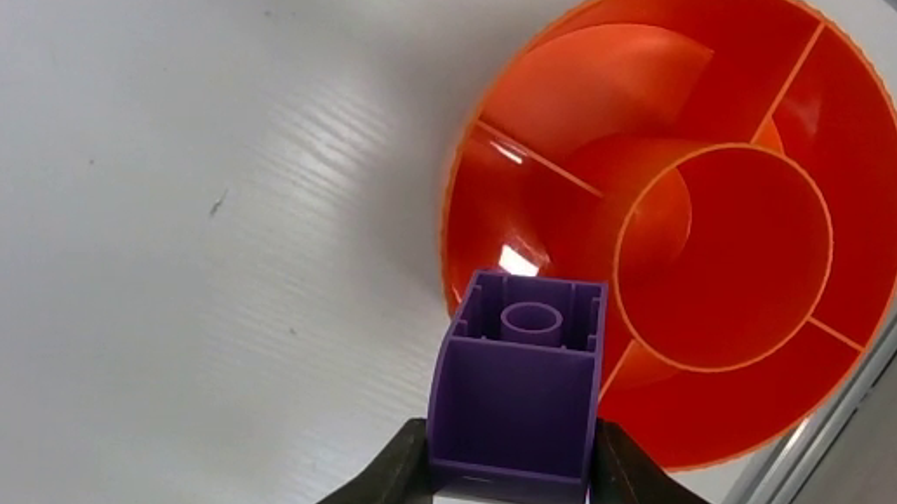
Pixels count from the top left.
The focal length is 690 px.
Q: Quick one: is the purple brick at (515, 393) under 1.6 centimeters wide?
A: no
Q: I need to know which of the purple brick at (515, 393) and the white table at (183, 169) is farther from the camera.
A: the white table
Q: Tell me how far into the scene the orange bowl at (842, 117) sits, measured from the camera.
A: 22.9 centimeters
